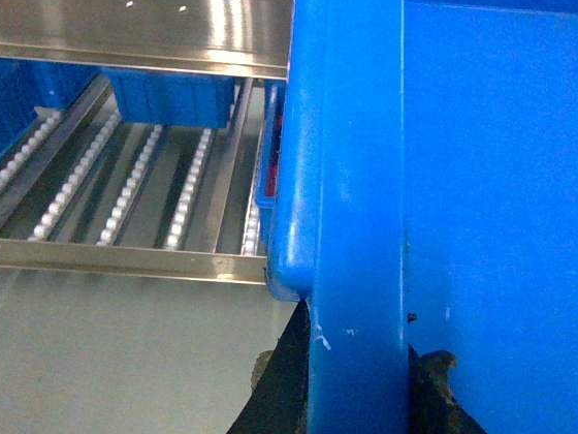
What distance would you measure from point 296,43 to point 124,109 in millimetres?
1268

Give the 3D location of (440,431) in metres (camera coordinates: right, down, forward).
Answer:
(0.023, 0.033, 0.064)

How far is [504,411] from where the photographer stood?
7.89 inches

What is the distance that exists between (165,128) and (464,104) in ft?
3.721

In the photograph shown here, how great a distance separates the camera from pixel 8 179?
1008 mm

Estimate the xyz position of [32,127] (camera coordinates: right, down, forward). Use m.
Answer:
(-0.703, -0.246, 1.157)

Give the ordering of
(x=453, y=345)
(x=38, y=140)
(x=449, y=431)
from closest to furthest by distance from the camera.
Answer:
(x=449, y=431) < (x=453, y=345) < (x=38, y=140)

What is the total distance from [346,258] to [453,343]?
0.165 metres

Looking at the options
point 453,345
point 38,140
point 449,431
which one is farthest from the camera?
point 38,140

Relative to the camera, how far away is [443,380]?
70 millimetres

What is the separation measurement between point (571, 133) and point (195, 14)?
0.435 metres

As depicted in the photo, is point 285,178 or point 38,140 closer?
point 285,178

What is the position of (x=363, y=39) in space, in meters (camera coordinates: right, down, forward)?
(0.014, -0.033, 0.078)

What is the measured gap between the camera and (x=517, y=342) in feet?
0.689

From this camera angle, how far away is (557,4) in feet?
0.886

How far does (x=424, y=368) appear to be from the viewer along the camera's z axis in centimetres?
7.2

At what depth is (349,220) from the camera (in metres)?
0.071

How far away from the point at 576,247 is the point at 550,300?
0.036 metres

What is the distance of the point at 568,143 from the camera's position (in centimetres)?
24.5

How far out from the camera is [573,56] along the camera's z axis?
262 mm

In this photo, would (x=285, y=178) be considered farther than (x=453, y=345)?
No

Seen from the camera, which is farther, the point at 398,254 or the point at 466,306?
the point at 466,306
